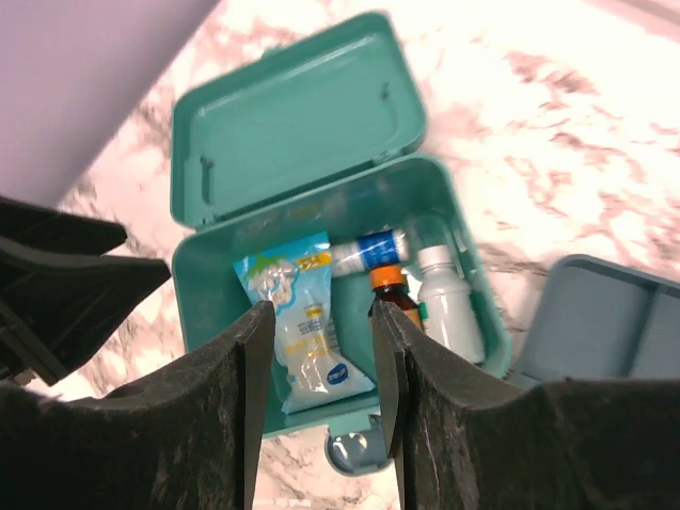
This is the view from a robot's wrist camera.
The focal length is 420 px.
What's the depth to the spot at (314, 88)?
The camera sees the spot at (314, 88) at a depth of 37.7 centimeters.
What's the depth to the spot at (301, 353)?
The camera sees the spot at (301, 353) at a depth of 37.2 centimeters.
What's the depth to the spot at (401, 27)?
The camera sees the spot at (401, 27) at a depth of 44.5 centimeters.
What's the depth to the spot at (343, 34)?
The camera sees the spot at (343, 34) at a depth of 37.3 centimeters.
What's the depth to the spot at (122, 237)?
The camera sees the spot at (122, 237) at a depth of 28.2 centimeters.
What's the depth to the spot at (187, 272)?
The camera sees the spot at (187, 272) at a depth of 32.9 centimeters.
